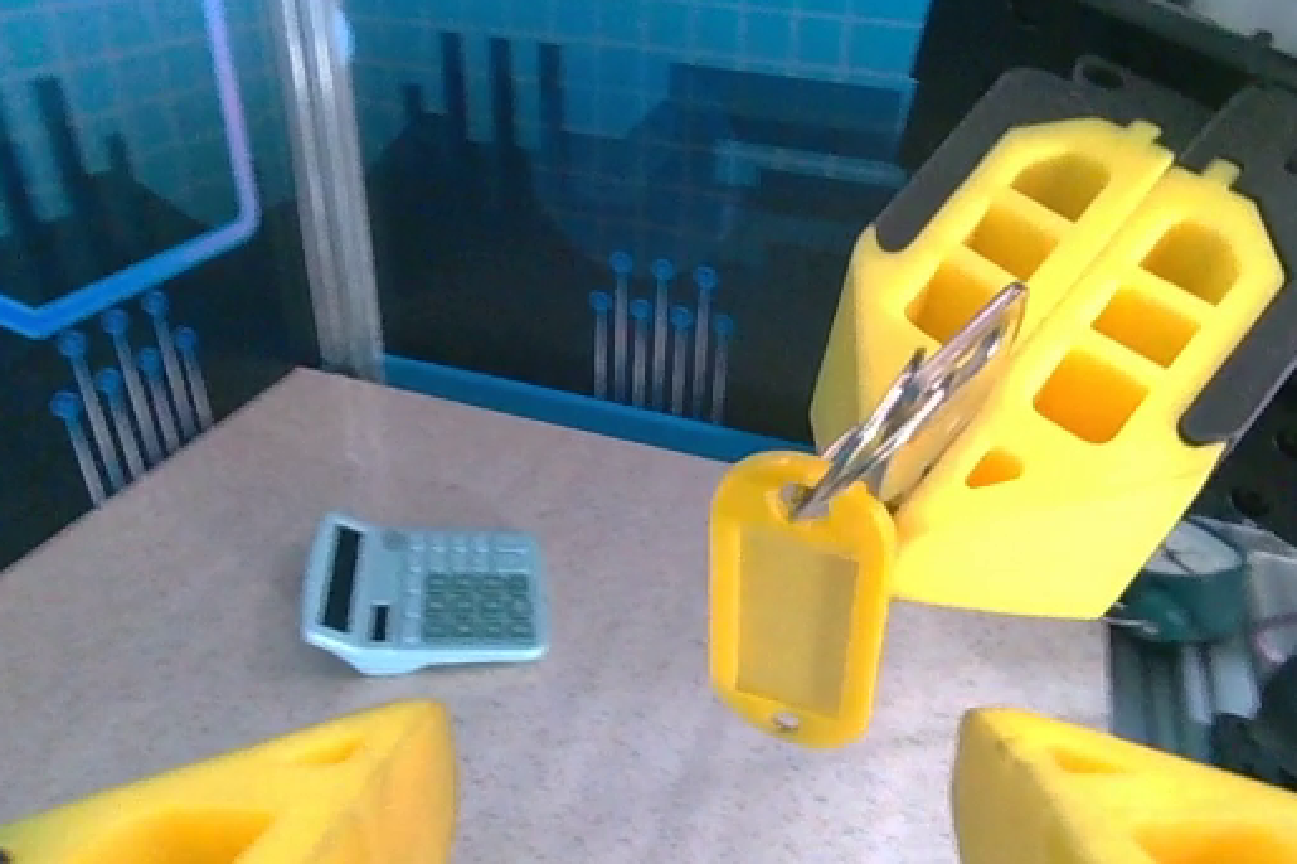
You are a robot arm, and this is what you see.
Would panning the wrist camera slightly left bring the pale blue calculator nearer the image centre?
Answer:
Yes
Does moving the pale blue calculator to the image centre require increasing its x-coordinate?
Answer:
Yes
Is this statement false or true: the pale blue calculator is larger than the yellow-orange tag at pixel (x=802, y=598) in real life?
Answer:
True
Would a sticker reading 'bigger of the pair' be misplaced if it went on the yellow-orange tag at pixel (x=802, y=598) rather than the pale blue calculator?
Answer:
Yes
Does the yellow-orange tag at pixel (x=802, y=598) miss out on being the less distant of it and the pale blue calculator from the lens?
Answer:
No
In a depth visualization where nearer surfaces are drawn brighter, which would appear darker, the yellow-orange tag at pixel (x=802, y=598) or the pale blue calculator?
Answer:
The pale blue calculator
